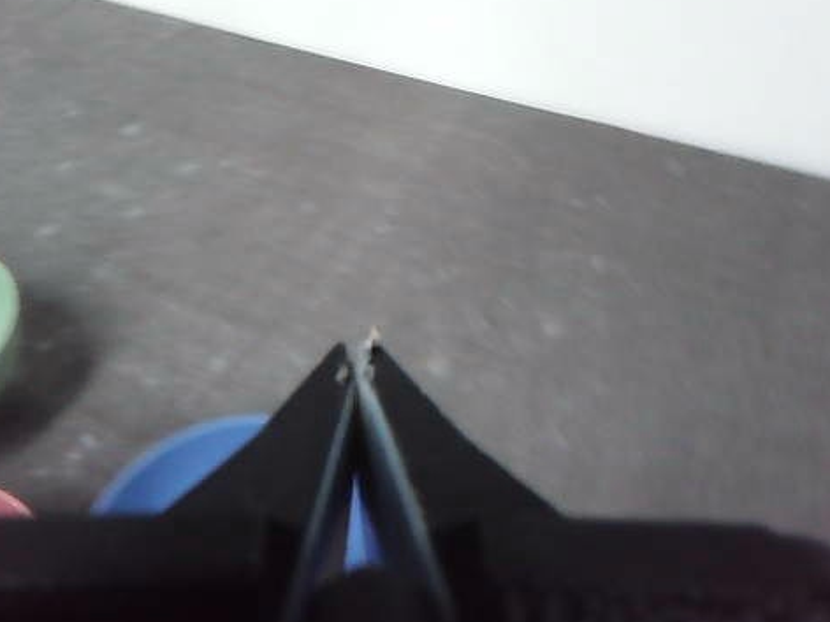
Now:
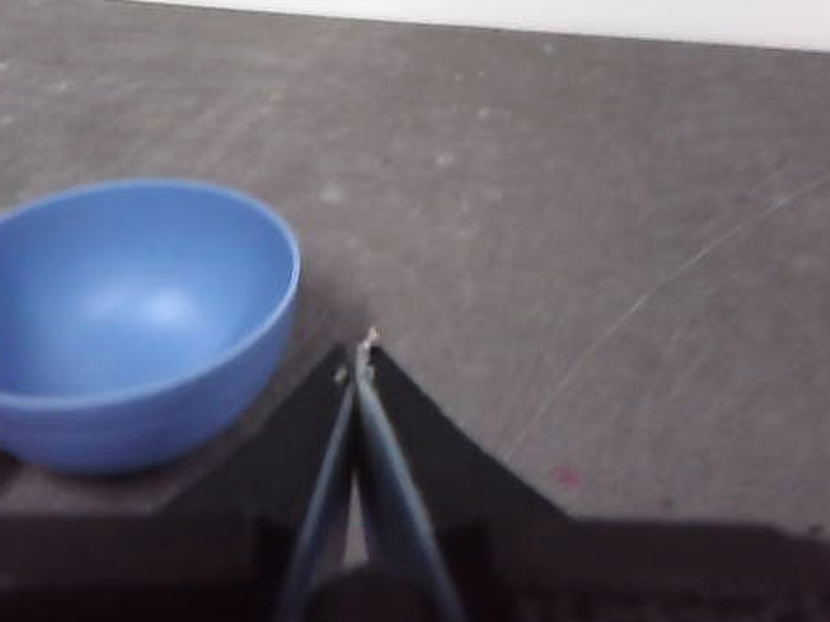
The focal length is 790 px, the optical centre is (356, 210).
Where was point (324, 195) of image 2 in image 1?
[433, 367]
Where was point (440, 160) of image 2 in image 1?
[550, 330]
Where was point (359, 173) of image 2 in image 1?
[468, 336]
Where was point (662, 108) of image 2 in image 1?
[787, 281]
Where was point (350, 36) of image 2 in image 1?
[472, 121]
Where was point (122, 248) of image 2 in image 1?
hidden
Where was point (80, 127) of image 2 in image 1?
[205, 231]
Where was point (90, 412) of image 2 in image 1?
out of view
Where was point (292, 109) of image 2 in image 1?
[408, 230]
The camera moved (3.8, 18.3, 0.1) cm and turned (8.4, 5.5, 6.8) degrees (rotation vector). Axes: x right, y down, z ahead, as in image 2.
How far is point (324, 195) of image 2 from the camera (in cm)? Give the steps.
Match in image 1: (433, 367)
Lens distortion: small
Corrected for the turn = (433, 367) rotated by (-8.4, -5.5, -6.8) degrees = (384, 484)
Disparity in y = 484 - 195 = 289 px
Pixels from centre = 484 - 210 = 274 px
Depth = (focal length * move down - pixels from centre * move ahead) / disparity = (790 * 18.3 - 274 * 0.1) / 289 = (14457 - 27.4) / 289 = 14429.6 / 289 = 49.9 cm
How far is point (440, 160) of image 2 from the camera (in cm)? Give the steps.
Match in image 1: (550, 330)
Lens distortion: small
Corrected for the turn = (550, 330) rotated by (-8.4, -5.5, -6.8) degrees = (496, 428)
Disparity in y = 428 - 160 = 268 px
Pixels from centre = 428 - 210 = 218 px
Depth = (focal length * move down - pixels from centre * move ahead) / disparity = (790 * 18.3 - 218 * 0.1) / 268 = (14457 - 21.8) / 268 = 14435.2 / 268 = 53.9 cm
